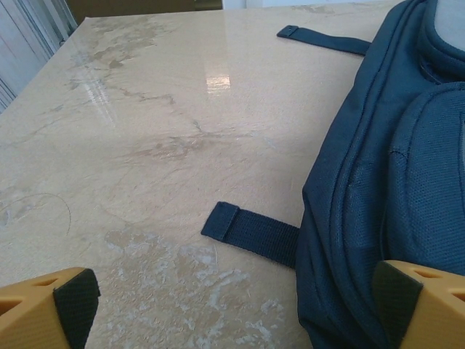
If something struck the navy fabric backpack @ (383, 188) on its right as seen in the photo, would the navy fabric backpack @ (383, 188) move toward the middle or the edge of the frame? the middle
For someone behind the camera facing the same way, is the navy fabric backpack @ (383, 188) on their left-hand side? no
